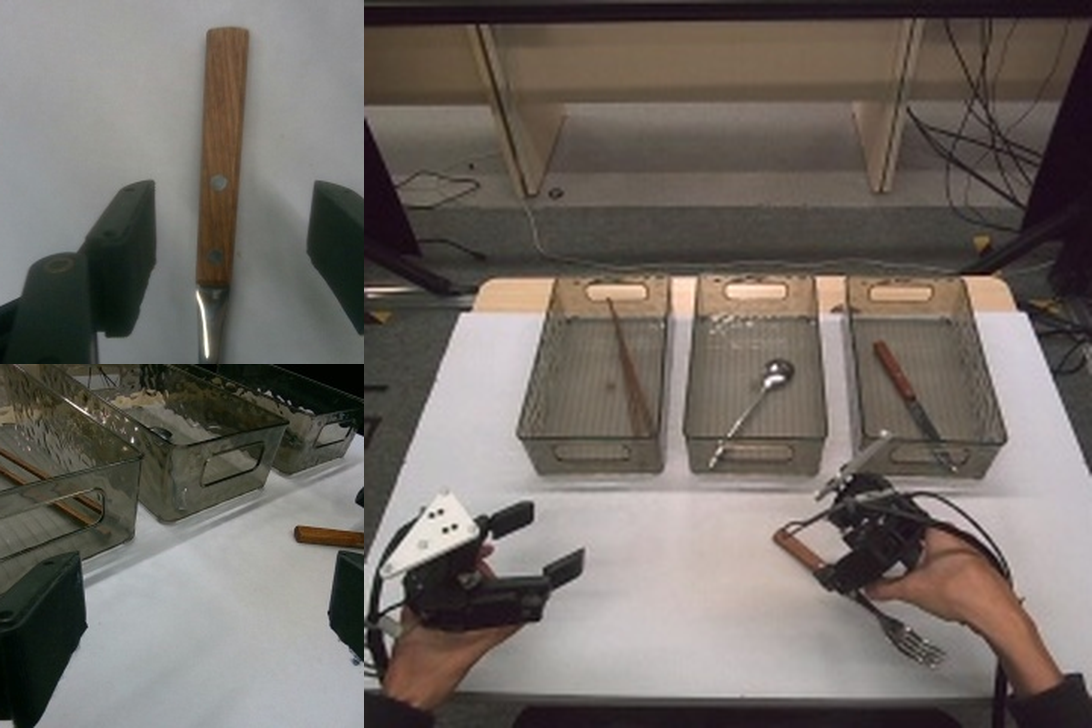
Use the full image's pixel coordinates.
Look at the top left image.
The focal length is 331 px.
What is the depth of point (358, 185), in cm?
12.7
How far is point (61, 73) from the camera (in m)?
0.143
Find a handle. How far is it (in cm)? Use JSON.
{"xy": [223, 152], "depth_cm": 12.2}
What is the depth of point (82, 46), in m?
0.143
